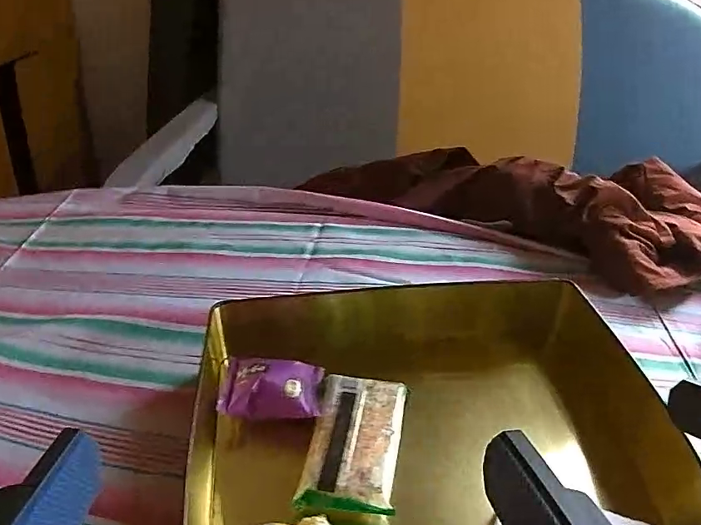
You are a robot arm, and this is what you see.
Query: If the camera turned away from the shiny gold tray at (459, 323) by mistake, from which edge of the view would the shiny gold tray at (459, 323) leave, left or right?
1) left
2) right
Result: 2) right
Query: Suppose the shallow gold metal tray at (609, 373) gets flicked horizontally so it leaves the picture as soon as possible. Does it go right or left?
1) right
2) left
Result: 1) right
